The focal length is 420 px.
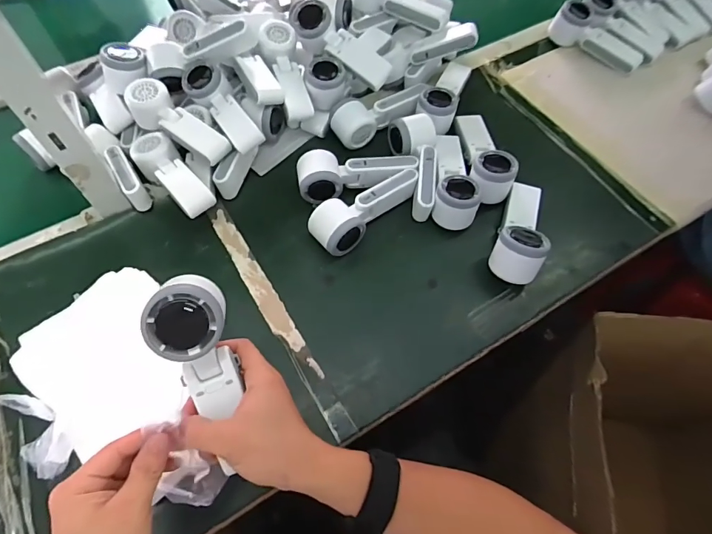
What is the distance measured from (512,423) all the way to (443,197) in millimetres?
639

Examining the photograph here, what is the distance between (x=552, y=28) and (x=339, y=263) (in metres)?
0.61

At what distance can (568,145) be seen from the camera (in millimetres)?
679

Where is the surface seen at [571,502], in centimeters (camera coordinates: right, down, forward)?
(31.6, 34.8, 62.9)

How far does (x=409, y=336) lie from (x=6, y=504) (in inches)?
17.67

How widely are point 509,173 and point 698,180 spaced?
0.968ft

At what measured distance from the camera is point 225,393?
0.33m

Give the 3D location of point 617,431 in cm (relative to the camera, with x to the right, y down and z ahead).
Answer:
(56.9, 35.9, 93.5)

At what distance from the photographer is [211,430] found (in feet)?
1.05

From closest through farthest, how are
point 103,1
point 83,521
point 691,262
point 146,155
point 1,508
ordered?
point 83,521
point 1,508
point 146,155
point 691,262
point 103,1

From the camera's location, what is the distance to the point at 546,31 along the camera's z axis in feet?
2.56

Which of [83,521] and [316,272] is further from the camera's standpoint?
[316,272]

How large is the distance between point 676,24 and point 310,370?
0.91 metres

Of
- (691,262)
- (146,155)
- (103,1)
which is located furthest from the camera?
(103,1)

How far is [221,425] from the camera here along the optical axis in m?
0.32

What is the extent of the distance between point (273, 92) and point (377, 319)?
0.35 metres

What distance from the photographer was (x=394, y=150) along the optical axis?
2.081 feet

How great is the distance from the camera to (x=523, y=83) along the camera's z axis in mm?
715

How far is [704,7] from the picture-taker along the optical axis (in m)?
0.81

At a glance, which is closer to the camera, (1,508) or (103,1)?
(1,508)

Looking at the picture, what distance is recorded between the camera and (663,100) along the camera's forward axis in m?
0.68

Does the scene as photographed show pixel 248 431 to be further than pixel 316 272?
No

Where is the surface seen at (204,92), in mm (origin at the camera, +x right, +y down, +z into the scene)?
(-216, -246, 581)
